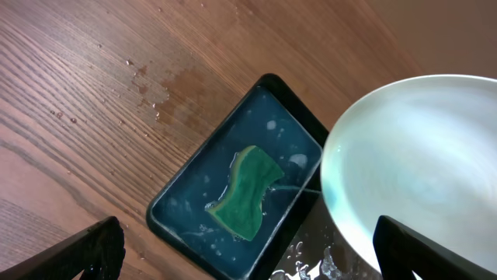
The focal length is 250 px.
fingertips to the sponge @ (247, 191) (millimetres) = 278
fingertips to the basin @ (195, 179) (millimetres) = 260
